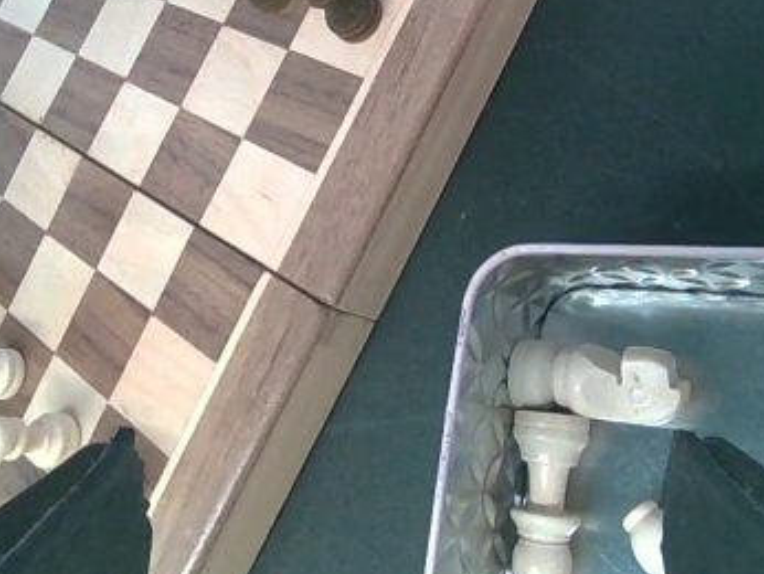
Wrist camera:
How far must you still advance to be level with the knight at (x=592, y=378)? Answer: Close to 8.1 cm.
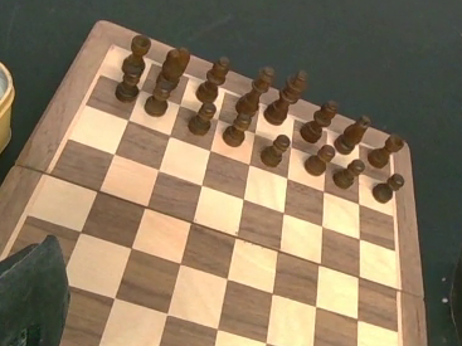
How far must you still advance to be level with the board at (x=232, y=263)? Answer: Close to 16.3 cm.
